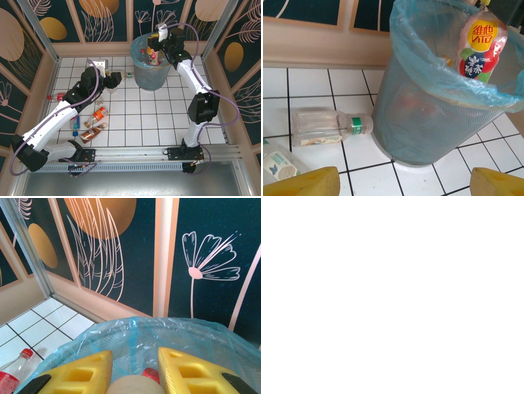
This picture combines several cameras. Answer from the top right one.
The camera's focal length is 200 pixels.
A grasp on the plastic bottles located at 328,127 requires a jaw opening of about 68 mm.
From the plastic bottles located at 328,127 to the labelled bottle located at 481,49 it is 303 mm.
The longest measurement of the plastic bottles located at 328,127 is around 160 mm.
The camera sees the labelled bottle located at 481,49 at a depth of 276 mm.
